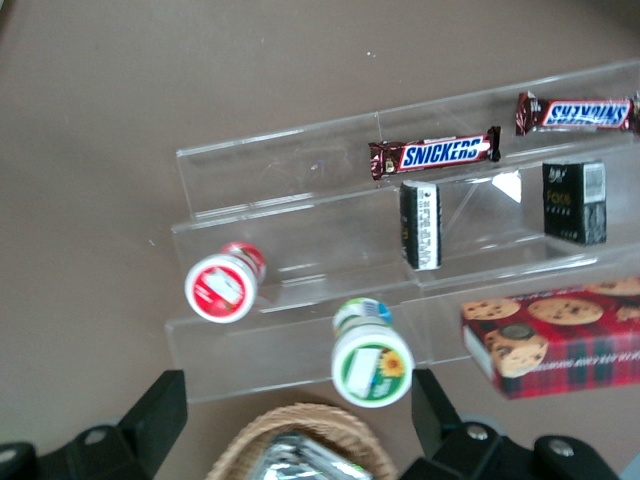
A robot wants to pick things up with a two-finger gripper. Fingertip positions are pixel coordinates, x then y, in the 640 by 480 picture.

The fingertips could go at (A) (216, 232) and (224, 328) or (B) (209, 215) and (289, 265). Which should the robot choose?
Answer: A

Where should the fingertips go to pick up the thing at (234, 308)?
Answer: [[194, 252], [262, 309]]

